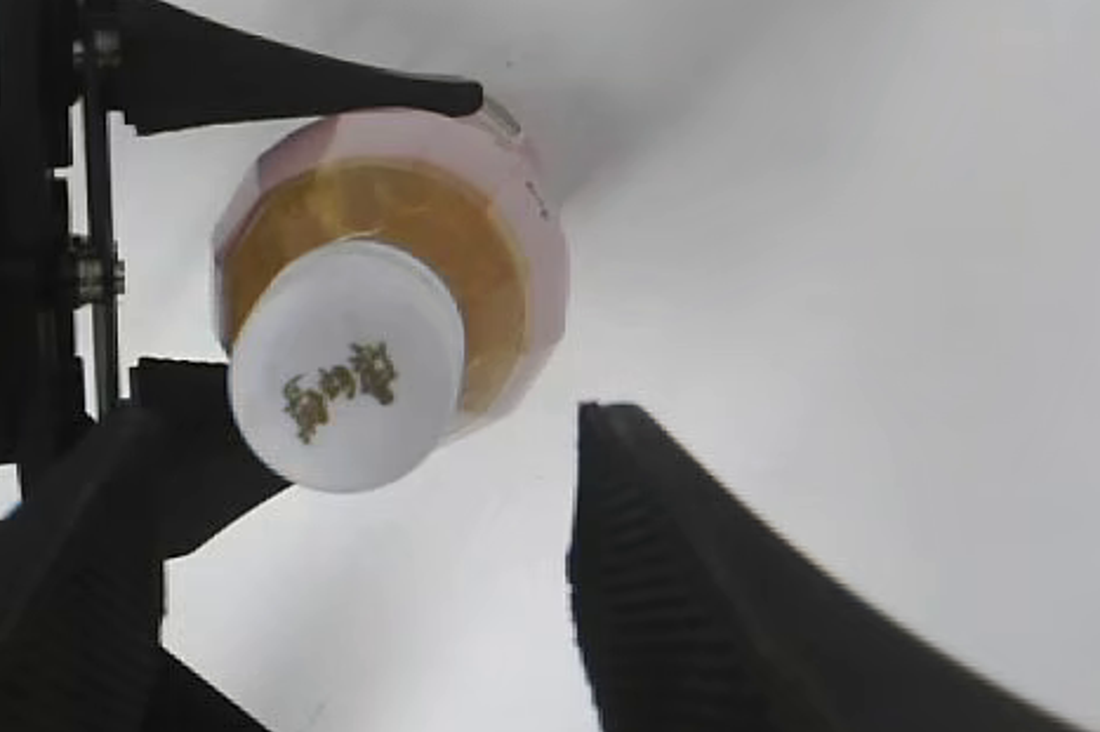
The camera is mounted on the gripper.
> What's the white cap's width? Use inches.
1.3 inches
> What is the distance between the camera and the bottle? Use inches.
6.7 inches
